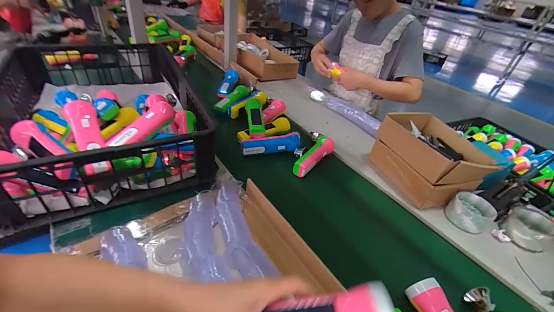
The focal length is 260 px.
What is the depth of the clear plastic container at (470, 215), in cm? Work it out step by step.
Opposite edges: (449, 202), (490, 228)
Actual size ≈ 11.2 cm
Size in pixels = sqrt((490 - 449)^2 + (228 - 202)^2) = 49 px
Depth = focal length * actual size / size in pixels = 260 * 11.2 / 49 = 59.4 cm
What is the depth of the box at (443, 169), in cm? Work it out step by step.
Opposite edges: (389, 112), (472, 190)
Actual size ≈ 29.5 cm
Size in pixels = sqrt((472 - 389)^2 + (190 - 112)^2) = 114 px
Depth = focal length * actual size / size in pixels = 260 * 29.5 / 114 = 67.3 cm
